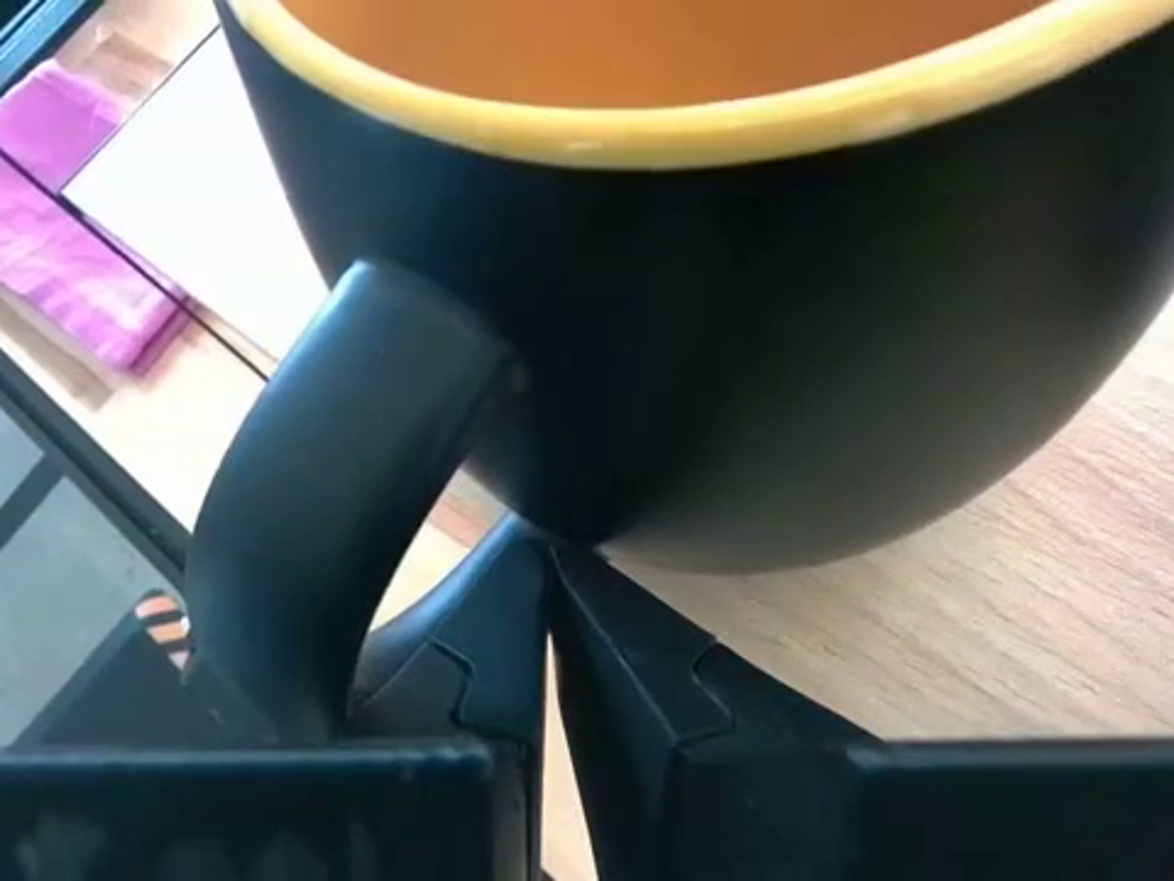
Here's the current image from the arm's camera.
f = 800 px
**Question:** Width of the handle at (343, 456) please. Reply in plain English.
**Answer:** Maybe 1.8 centimetres.

**Question:** How long is the handle at (343, 456) at its longest point? Reply in plain English.
**Answer:** Estimated 4.2 centimetres.

**Question:** What distance is the handle at (343, 456) from the camera at? Reply in plain English.
**Answer:** The camera is 6.7 centimetres from the handle at (343, 456).

**Question:** Please tell me the depth of the black mug at (742, 319) as seen from the camera. Reply in plain English.
**Answer:** The depth is 6.5 centimetres.

